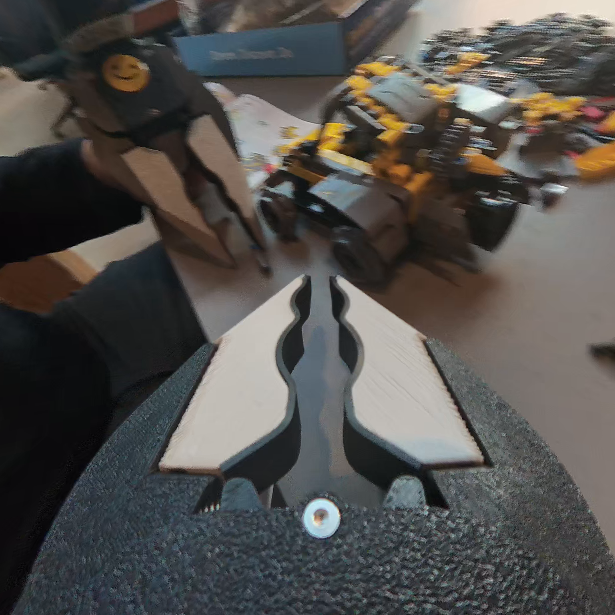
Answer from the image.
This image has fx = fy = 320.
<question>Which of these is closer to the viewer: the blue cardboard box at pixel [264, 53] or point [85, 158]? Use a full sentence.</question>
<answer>Between the blue cardboard box at pixel [264, 53] and point [85, 158], the one more in the foreground is point [85, 158].</answer>
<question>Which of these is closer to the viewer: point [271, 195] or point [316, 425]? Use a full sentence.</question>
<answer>Between point [271, 195] and point [316, 425], the one more in the foreground is point [316, 425].</answer>
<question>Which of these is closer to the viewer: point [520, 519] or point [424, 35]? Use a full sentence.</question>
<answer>Between point [520, 519] and point [424, 35], the one more in the foreground is point [520, 519].</answer>
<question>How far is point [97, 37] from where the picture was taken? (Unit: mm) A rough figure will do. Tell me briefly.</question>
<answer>The scene depth at point [97, 37] is 210 millimeters.</answer>
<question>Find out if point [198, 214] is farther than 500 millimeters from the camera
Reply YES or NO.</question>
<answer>NO</answer>
